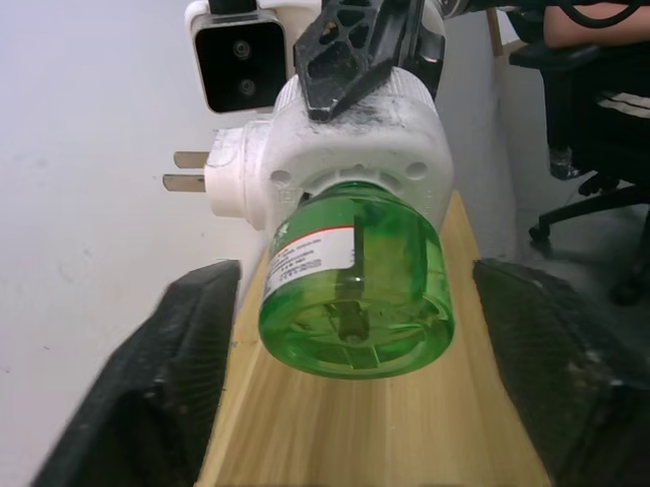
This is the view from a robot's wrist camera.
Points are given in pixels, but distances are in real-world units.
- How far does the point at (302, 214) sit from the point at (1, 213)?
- 29.4 centimetres
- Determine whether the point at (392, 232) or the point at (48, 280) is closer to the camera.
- the point at (392, 232)
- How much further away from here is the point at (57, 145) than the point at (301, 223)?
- 24.6 centimetres
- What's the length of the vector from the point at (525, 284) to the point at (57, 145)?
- 38.3 centimetres
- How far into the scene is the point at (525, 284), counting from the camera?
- 7.9 centimetres
